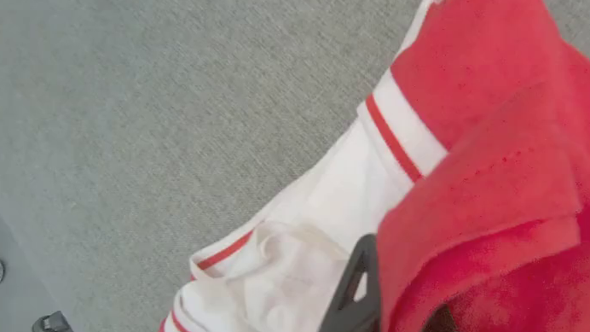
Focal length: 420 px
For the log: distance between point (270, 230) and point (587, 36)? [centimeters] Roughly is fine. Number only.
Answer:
12
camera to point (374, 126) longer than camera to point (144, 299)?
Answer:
no
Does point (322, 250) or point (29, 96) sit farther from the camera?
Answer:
point (29, 96)
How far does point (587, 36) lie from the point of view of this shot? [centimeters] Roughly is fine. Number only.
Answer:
12
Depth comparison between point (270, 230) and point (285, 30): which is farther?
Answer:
point (285, 30)
